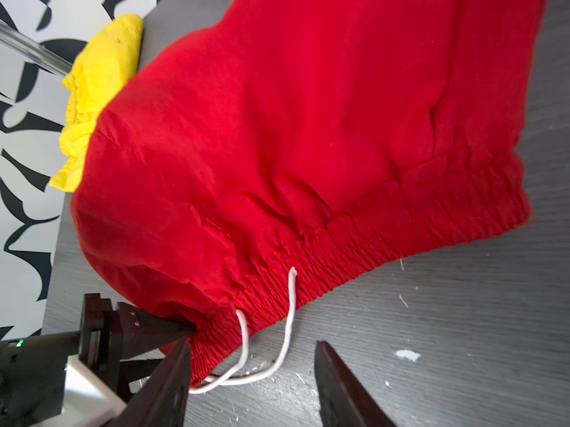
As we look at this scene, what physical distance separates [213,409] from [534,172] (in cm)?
29.3

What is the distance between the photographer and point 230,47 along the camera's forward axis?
0.169m

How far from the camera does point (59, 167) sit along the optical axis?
57.4 cm

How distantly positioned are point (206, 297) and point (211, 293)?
0.035 ft

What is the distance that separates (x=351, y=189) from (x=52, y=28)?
0.786 metres

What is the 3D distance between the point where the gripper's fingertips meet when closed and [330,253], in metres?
0.109

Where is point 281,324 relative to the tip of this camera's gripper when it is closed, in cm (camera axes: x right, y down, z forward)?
(1.0, 3.7, 11.1)

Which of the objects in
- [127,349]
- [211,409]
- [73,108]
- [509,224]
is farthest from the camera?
[73,108]

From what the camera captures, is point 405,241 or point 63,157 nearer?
point 405,241

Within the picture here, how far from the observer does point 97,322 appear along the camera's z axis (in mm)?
161

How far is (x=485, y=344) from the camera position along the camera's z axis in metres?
0.145

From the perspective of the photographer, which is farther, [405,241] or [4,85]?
[4,85]

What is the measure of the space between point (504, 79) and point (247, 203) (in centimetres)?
17.4

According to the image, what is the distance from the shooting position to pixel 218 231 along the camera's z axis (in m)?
0.211

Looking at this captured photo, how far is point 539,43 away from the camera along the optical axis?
6.14 inches

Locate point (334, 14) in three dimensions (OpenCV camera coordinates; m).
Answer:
(0.031, -0.120, 0.160)

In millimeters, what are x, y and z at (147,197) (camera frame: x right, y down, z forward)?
(-123, -13, 200)

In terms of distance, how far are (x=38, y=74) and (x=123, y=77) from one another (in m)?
0.387

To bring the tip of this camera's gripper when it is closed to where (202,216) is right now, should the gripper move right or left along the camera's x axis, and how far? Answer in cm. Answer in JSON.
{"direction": "left", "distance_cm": 6.2}

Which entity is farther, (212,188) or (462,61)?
(212,188)

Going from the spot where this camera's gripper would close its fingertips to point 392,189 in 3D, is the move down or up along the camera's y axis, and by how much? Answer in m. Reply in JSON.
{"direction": "up", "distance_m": 0.066}

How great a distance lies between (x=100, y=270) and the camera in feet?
0.654

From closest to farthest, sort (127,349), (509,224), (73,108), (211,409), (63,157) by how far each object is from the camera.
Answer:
1. (509,224)
2. (127,349)
3. (211,409)
4. (73,108)
5. (63,157)

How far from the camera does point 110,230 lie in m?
0.196

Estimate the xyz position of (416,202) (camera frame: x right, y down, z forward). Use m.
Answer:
(0.083, -0.007, 0.166)

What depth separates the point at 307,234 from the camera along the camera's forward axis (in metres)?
0.199

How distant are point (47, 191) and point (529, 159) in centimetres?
85.2
